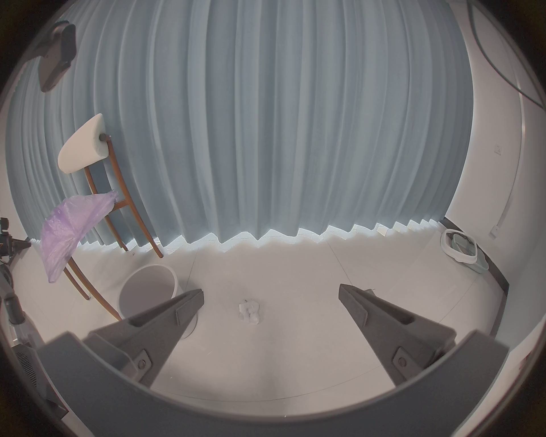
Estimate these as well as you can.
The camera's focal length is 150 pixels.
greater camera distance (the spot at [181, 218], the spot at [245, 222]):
spot at [245, 222]
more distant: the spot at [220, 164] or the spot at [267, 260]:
spot at [267, 260]
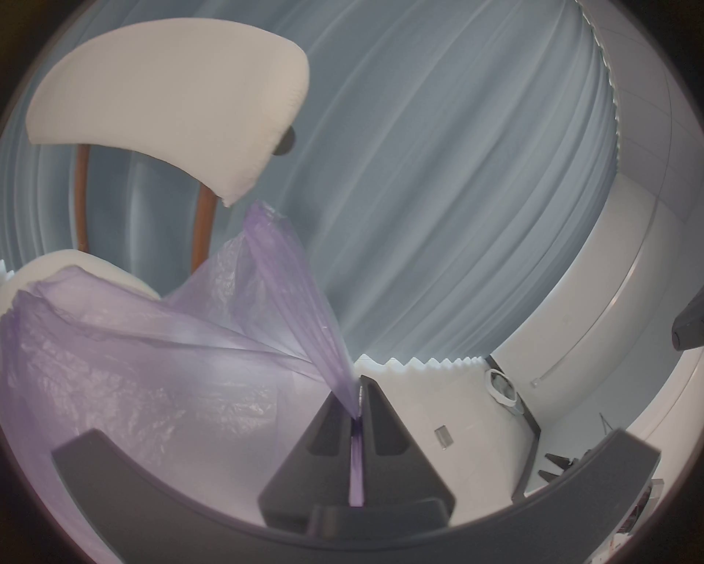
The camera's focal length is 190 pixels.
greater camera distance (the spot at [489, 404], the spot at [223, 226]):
spot at [489, 404]
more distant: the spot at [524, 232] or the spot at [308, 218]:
spot at [524, 232]
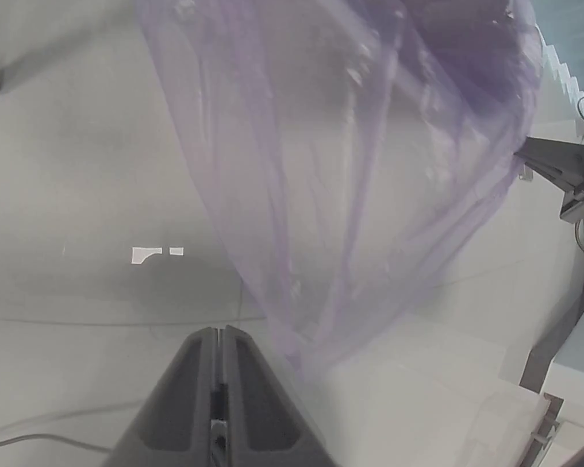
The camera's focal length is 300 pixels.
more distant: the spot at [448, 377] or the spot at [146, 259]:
spot at [448, 377]
